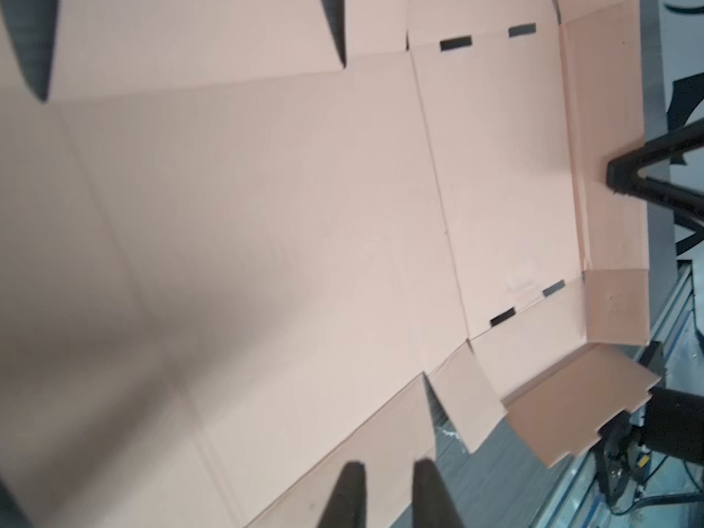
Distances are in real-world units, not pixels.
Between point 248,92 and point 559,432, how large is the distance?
0.758 feet

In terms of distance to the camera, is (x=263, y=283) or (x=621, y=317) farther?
(x=621, y=317)

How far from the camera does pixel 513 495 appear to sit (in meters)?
0.25

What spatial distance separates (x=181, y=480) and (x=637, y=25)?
0.28 meters

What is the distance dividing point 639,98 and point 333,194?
177 mm

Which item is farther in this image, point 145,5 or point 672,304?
point 672,304

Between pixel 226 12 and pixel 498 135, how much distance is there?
0.476 ft

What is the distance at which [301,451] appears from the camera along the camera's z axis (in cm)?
15.0

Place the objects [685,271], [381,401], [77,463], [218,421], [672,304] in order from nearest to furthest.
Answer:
[77,463]
[218,421]
[381,401]
[672,304]
[685,271]

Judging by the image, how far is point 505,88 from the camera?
0.20 meters

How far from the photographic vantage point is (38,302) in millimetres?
106

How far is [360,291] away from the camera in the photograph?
0.533ft

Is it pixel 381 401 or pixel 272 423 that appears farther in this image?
pixel 381 401

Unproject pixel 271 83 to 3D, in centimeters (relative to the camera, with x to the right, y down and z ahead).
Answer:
(-2.8, -6.0, 13.8)

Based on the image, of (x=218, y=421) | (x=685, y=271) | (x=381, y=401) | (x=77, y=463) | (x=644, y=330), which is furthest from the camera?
(x=685, y=271)

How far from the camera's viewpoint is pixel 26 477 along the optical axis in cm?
10.6

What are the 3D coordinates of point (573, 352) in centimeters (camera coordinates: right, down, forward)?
(15.8, 5.9, 25.1)

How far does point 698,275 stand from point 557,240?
0.51 m

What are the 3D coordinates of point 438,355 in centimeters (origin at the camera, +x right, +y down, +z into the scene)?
(4.6, 4.5, 19.3)

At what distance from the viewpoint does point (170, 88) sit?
12.1 cm

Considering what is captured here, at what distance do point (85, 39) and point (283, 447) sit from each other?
0.447ft

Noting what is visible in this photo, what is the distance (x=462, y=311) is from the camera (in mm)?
201

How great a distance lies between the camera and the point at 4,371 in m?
0.10
